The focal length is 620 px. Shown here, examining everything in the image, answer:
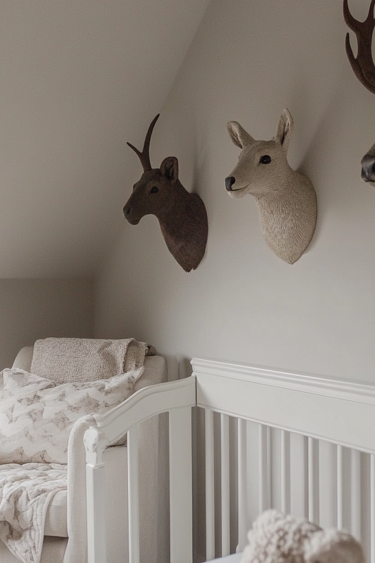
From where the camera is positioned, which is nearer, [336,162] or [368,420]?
[368,420]

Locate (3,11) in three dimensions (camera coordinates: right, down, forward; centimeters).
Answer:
(-58, -85, 207)

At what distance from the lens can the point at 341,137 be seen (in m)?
1.62

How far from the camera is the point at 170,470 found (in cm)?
192

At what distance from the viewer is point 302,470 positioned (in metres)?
1.61

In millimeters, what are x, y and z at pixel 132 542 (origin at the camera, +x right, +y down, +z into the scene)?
(-157, 745, 1746)

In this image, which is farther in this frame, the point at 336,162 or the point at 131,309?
the point at 131,309

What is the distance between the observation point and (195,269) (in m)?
2.29

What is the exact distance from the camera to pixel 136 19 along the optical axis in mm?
2256

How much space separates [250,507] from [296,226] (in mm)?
873

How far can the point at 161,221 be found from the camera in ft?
7.52

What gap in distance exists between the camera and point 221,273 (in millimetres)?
2138

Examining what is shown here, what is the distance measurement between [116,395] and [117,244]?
35.0 inches

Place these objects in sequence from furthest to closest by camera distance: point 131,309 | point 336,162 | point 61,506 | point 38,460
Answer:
point 131,309 → point 38,460 → point 61,506 → point 336,162

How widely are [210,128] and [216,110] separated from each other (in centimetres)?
7

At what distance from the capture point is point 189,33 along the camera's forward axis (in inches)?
93.0

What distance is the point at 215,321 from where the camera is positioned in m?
2.17

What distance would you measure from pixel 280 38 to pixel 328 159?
0.46 meters

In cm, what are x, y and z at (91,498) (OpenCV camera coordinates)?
(-26, 60, 170)

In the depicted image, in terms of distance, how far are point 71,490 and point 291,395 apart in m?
0.77

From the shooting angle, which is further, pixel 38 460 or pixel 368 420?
pixel 38 460

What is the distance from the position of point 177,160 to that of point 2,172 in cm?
73

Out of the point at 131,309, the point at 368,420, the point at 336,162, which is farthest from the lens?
the point at 131,309
